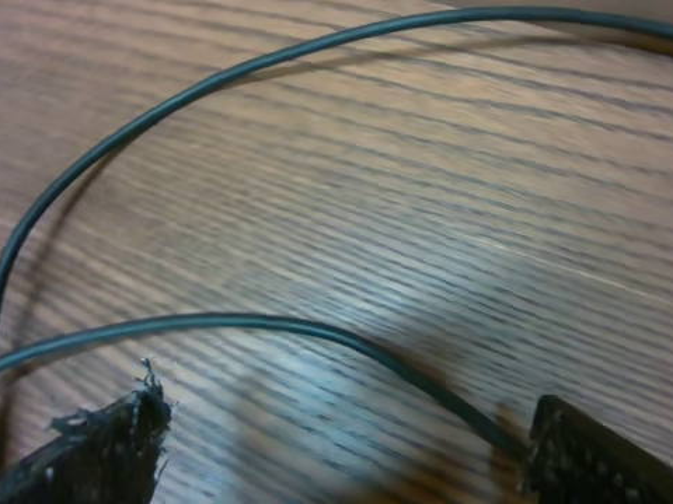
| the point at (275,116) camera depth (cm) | 15.8 |
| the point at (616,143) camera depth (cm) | 13.9 |
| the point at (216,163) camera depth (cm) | 15.5 |
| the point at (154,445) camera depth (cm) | 8.9 |
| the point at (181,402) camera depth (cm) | 13.3 |
